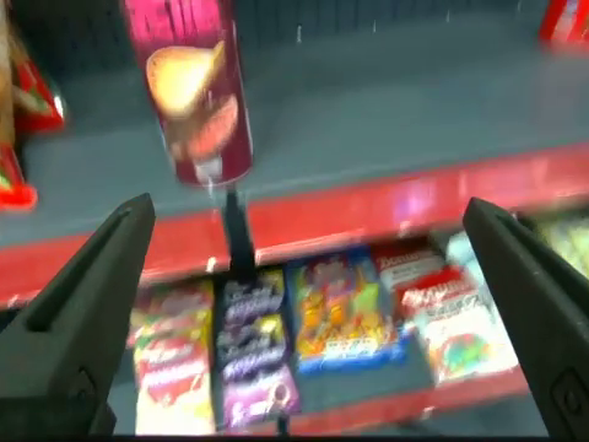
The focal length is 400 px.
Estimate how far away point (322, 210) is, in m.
0.29
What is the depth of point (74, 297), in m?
0.08
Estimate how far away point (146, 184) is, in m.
0.32
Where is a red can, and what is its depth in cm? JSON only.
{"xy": [581, 20], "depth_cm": 41.1}
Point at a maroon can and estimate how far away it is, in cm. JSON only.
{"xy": [182, 30], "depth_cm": 23.0}
